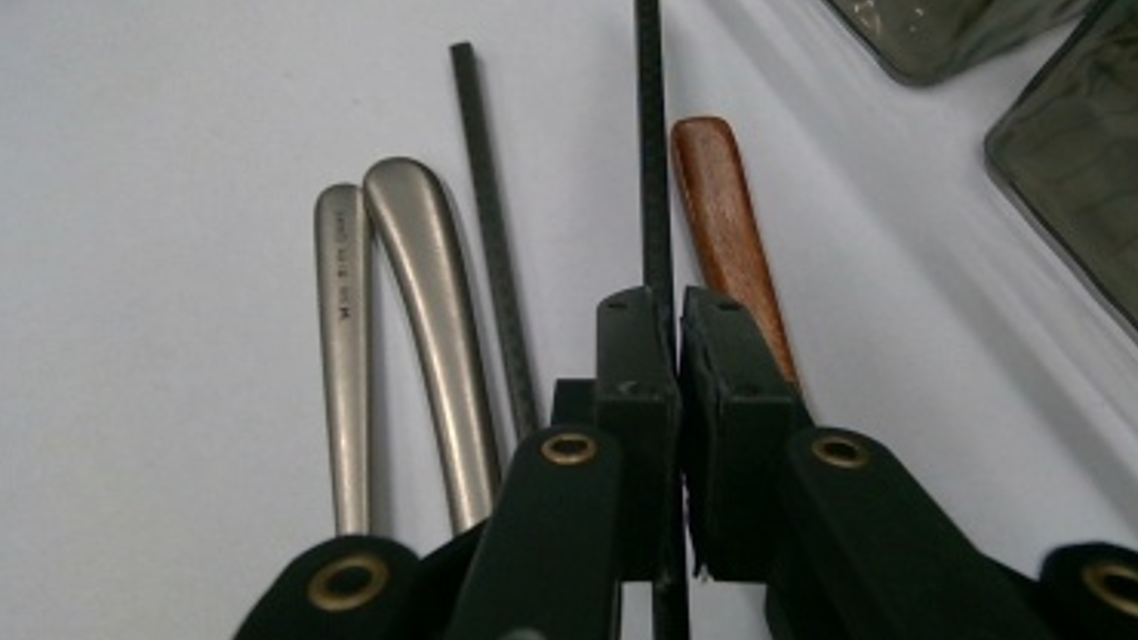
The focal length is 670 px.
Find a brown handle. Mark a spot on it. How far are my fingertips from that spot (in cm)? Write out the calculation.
Where the fingertips would meet: pixel (652, 331), depth ≈ 11.2 cm
Brown handle: pixel (724, 223), depth ≈ 15.4 cm
Ahead = object depth - fingertip depth = 15.4 - 11.2 = 4.2 cm
Right of the fingertips ≈ 2.0 cm
Down from the fingertips ≈ -2.3 cm
Total distance = √(ahead² + right² + down²) = √(4.2² + 2.0² + (-2.3)²) = 5.2 cm
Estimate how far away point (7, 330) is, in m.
0.152
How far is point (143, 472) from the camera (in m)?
0.138
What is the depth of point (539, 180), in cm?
16.7
